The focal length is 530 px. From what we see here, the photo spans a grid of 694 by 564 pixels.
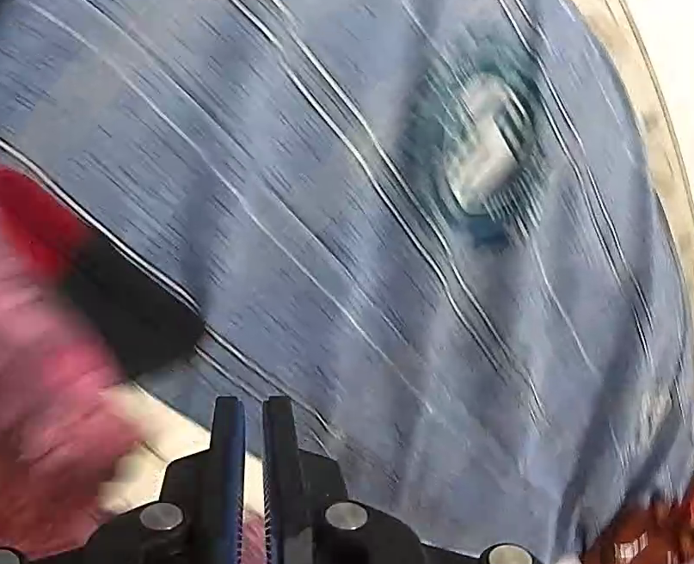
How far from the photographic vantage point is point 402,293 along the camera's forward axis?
0.347 metres

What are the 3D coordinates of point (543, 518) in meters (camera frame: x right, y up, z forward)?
(0.268, -0.303, 0.609)

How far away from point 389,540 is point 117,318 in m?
0.210

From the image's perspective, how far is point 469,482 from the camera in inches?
19.42

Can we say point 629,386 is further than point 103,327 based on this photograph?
Yes

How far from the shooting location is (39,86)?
19.6 centimetres

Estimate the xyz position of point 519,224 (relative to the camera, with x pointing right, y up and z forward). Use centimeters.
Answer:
(12.6, 4.0, 36.5)

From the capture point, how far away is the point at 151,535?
66mm

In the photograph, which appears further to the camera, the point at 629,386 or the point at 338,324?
the point at 629,386

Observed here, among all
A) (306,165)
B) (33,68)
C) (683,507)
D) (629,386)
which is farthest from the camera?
(683,507)

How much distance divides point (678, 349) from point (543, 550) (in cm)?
34.5

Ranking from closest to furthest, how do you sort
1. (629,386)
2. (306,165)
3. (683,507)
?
1. (306,165)
2. (629,386)
3. (683,507)

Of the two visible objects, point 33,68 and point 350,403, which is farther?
point 350,403

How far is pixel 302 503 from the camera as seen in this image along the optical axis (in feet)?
0.270

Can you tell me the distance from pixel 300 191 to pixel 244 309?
0.077 meters

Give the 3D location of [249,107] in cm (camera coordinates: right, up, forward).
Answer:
(-4.6, 8.7, 24.8)

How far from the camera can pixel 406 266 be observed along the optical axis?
0.341m

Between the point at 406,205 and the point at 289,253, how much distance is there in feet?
0.257

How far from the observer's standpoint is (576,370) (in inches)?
18.56

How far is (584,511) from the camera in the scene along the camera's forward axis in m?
0.660

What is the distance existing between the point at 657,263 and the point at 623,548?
23.07 inches

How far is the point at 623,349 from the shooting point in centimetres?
49.4

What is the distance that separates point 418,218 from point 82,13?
0.225 m
